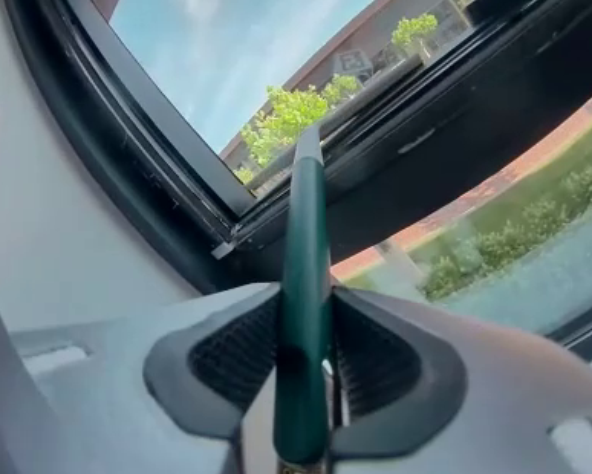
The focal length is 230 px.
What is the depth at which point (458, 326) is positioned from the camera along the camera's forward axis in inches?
2.60

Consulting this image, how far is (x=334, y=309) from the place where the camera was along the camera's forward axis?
104mm

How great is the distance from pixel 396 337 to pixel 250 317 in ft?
0.162

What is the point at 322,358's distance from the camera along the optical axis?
9.1cm

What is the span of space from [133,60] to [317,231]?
368 millimetres

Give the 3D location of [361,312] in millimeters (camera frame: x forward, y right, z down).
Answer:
(84, 23, 28)

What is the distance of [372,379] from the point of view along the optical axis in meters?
0.081

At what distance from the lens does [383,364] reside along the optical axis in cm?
7.4

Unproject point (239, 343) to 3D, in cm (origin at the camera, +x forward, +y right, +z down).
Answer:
(8.1, -2.0, 3.8)

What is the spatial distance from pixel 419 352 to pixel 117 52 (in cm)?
43.5

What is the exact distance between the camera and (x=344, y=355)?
0.317 ft

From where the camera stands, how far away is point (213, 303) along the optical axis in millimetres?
85

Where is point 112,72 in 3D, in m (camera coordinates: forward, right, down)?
(0.213, -0.254, -0.202)

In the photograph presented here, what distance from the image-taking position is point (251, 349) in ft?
0.291

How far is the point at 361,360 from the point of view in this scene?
0.281 ft

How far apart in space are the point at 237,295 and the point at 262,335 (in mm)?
19

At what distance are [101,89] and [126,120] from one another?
58mm

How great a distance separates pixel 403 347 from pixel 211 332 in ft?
0.184
